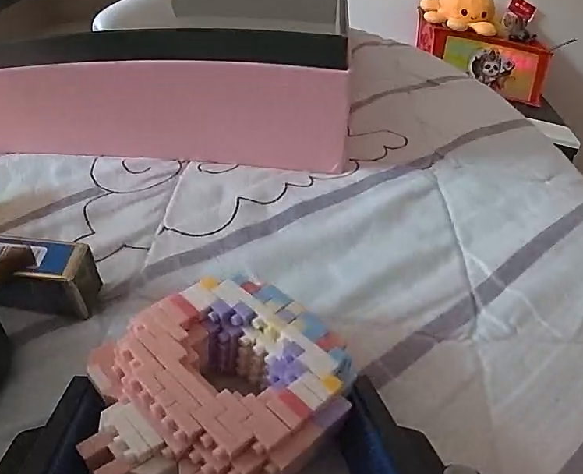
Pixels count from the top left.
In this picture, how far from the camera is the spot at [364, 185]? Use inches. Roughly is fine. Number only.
8
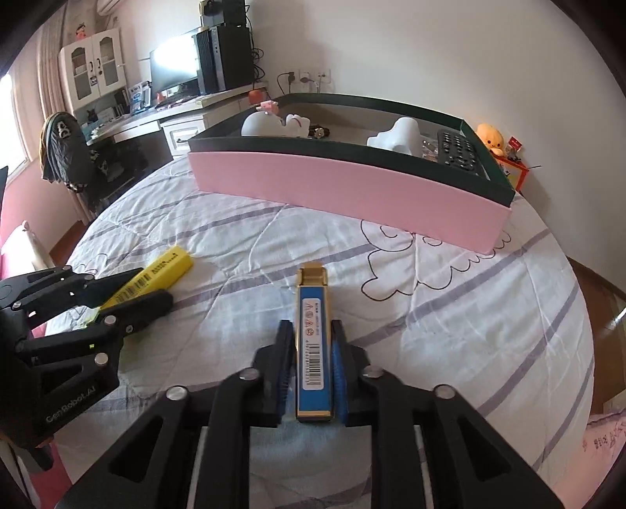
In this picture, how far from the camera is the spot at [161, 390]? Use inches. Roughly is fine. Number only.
4
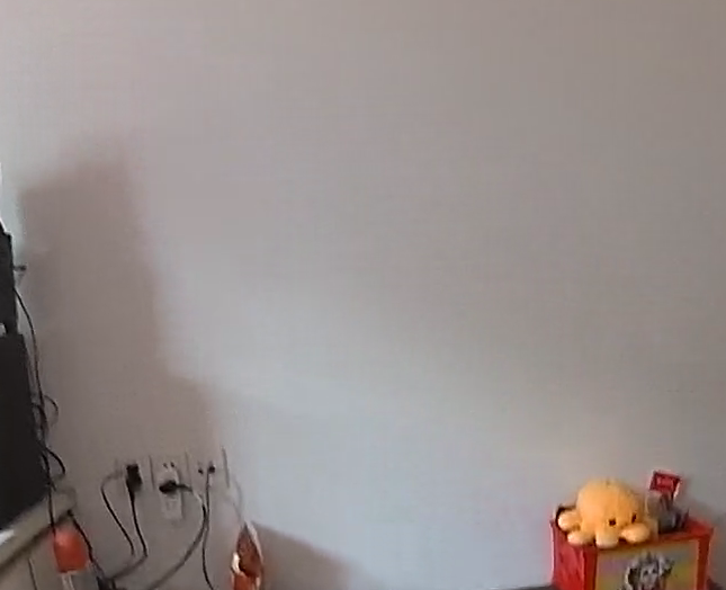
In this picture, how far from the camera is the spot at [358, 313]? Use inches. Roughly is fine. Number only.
59
